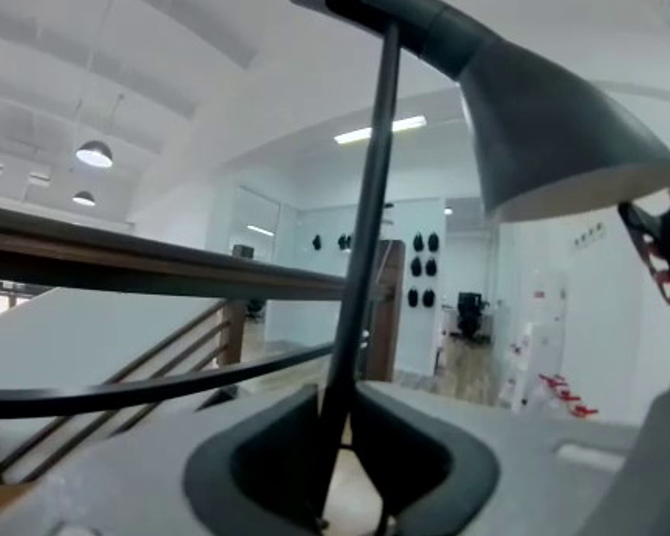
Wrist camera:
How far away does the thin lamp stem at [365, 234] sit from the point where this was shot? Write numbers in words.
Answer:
twelve centimetres
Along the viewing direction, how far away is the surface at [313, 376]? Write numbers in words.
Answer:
two hundred sixty centimetres
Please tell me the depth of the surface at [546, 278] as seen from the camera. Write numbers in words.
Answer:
one hundred sixty-six centimetres
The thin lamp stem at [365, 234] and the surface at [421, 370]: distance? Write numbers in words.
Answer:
three hundred forty-four centimetres
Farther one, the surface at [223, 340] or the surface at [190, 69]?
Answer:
the surface at [190, 69]
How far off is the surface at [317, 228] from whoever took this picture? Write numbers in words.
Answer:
four hundred thirty-two centimetres
